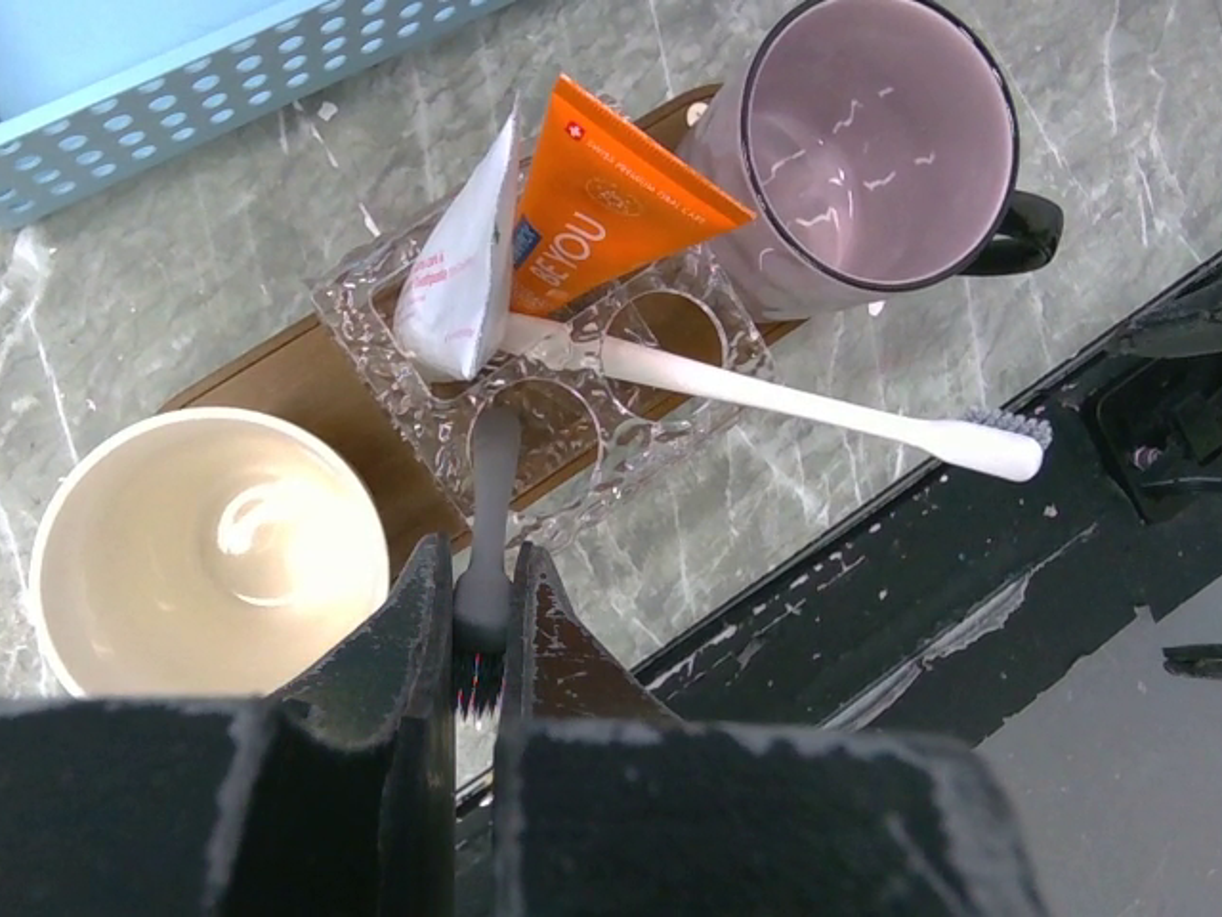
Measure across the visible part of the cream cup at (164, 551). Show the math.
True size: about 7.9 cm
Endpoints: (35, 551), (386, 551)
Apparent size = 386 - 35 = 351 px
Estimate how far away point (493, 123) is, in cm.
33.0
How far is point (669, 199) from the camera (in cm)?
16.8
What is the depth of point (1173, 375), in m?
0.38
